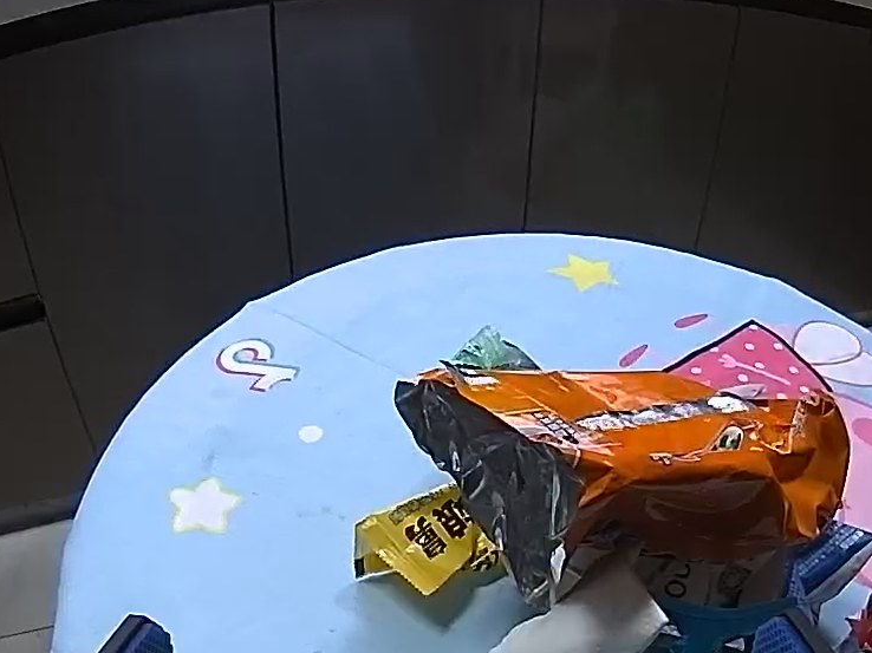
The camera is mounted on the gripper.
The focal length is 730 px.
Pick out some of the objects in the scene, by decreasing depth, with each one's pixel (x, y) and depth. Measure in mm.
yellow wrapper: [428, 539], 309 mm
orange snack bag: [546, 462], 182 mm

